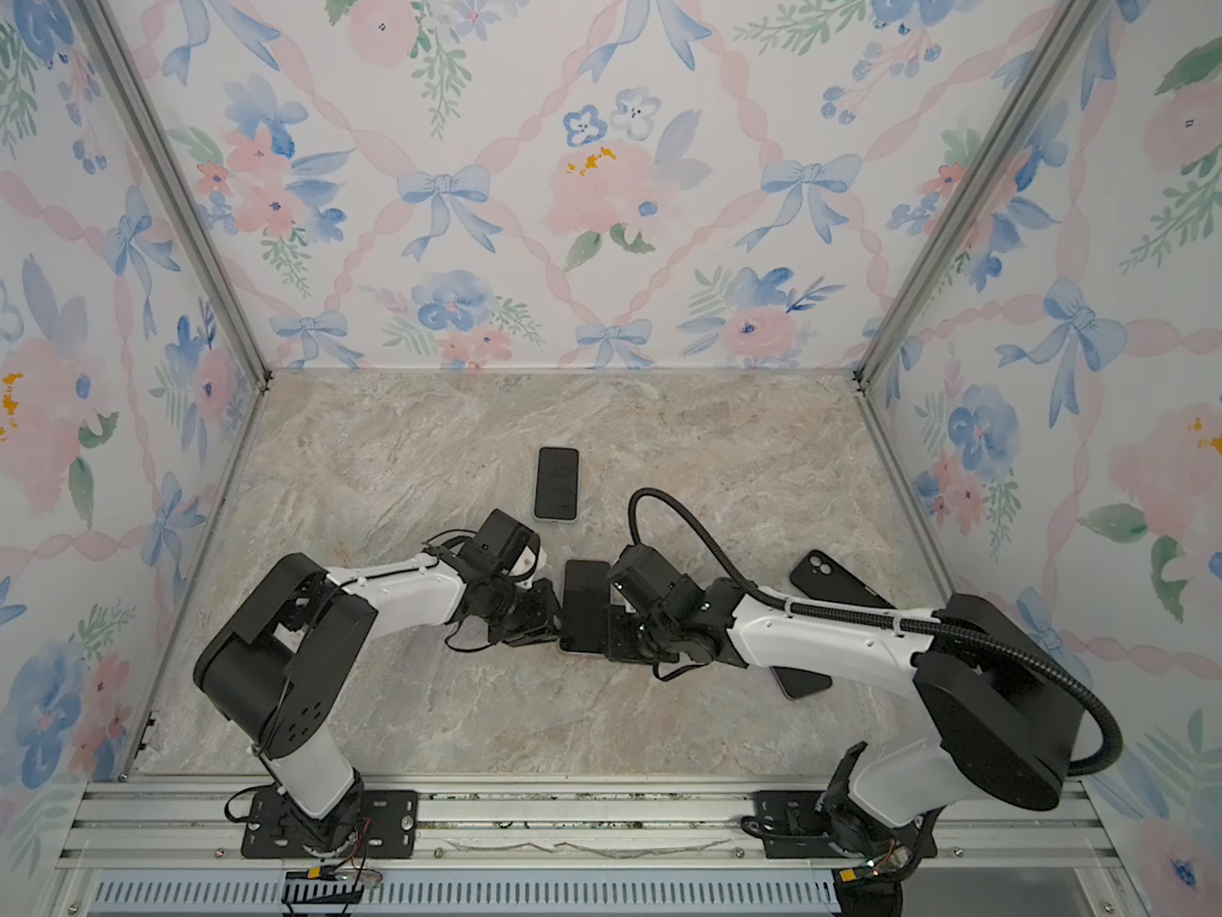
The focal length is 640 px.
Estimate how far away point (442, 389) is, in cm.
121.1
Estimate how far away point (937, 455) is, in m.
1.073
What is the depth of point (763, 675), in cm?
87.3
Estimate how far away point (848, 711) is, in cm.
84.5
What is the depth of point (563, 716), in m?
0.842
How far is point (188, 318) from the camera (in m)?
1.034
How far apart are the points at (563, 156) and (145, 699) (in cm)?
98.8
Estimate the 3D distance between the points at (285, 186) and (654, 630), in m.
0.831
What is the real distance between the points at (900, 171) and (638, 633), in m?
0.790
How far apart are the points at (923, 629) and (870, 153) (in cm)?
75.1
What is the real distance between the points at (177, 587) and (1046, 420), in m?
1.269
